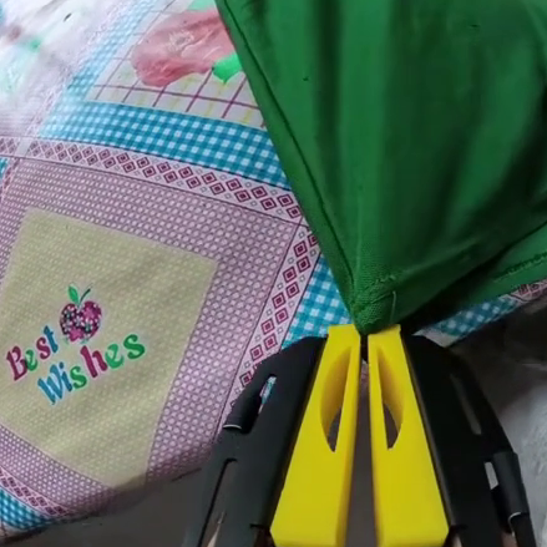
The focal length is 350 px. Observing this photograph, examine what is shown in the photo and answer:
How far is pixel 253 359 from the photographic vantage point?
23.8cm

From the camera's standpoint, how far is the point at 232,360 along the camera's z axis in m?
0.242

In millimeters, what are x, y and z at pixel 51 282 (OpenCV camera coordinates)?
(-186, 0, 269)

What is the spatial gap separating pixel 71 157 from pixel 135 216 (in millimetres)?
97

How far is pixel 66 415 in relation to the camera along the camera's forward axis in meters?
0.250

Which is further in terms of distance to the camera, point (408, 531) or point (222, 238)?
point (222, 238)

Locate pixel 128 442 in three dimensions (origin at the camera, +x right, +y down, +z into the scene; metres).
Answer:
(-0.116, 0.120, 0.239)

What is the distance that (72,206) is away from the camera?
0.277 metres

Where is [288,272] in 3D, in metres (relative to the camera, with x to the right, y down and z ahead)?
(0.010, -0.001, 0.251)

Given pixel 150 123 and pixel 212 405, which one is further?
pixel 150 123

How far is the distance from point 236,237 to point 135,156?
0.113 metres

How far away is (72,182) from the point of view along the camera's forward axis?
28.1cm

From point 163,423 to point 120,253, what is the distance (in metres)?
0.128

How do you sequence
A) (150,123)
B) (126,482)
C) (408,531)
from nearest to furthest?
(408,531) → (126,482) → (150,123)

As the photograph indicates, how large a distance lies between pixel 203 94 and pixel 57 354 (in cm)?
23.6

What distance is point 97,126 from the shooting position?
0.286m

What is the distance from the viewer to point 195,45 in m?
0.290

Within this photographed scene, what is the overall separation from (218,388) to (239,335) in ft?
0.129

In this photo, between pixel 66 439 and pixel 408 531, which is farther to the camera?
pixel 66 439

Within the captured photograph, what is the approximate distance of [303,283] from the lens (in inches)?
9.77

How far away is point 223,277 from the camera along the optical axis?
0.836 feet

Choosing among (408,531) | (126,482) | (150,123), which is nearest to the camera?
(408,531)
